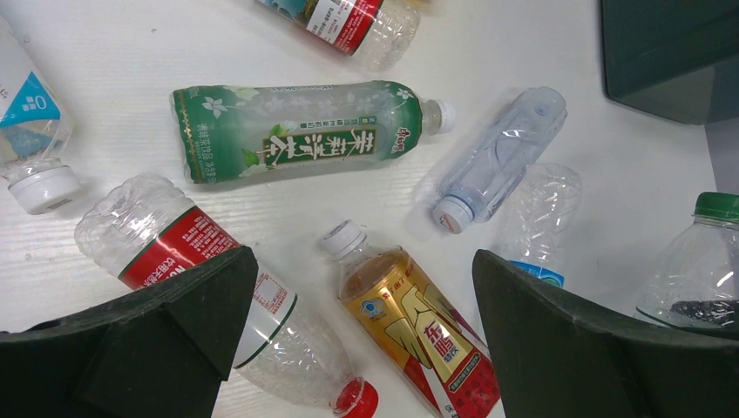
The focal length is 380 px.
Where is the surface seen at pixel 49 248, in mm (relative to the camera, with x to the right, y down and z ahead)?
(-210, 23, 242)

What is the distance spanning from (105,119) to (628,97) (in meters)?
0.55

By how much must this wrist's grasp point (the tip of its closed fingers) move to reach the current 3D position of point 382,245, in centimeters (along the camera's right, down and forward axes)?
(1.1, 1.2, 18.9)

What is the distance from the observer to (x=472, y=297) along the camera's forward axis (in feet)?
1.22

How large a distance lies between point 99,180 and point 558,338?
0.960ft

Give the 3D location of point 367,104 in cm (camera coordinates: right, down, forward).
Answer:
(-0.5, -8.0, 27.6)

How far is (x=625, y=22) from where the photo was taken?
46.1cm

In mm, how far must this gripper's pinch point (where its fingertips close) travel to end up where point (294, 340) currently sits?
122

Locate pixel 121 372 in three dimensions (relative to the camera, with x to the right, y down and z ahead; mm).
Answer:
(-48, 30, 72)

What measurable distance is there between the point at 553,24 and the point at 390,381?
1.487 feet

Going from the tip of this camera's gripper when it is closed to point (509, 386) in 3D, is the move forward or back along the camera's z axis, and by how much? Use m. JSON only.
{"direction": "back", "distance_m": 0.040}

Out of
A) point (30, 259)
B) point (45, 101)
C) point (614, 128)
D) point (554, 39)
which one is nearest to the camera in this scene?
point (45, 101)

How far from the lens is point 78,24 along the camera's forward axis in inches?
10.25

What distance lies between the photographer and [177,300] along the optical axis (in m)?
0.09

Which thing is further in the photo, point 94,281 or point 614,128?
point 614,128

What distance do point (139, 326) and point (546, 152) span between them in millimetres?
446

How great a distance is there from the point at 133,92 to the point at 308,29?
14.0 cm

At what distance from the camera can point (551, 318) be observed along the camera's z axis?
0.276ft

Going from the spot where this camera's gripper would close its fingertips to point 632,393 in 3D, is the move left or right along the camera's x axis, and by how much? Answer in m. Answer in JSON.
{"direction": "right", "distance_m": 0.045}

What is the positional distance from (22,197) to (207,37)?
0.17 m

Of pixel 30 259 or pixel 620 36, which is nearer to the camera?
pixel 30 259

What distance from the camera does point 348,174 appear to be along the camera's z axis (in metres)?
0.33

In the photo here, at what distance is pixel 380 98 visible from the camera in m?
0.28

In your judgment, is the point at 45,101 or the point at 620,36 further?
the point at 620,36

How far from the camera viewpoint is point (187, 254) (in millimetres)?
218

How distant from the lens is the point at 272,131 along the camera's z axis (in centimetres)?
24.7

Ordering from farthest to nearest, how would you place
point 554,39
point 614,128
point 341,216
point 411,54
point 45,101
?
point 614,128, point 554,39, point 411,54, point 341,216, point 45,101
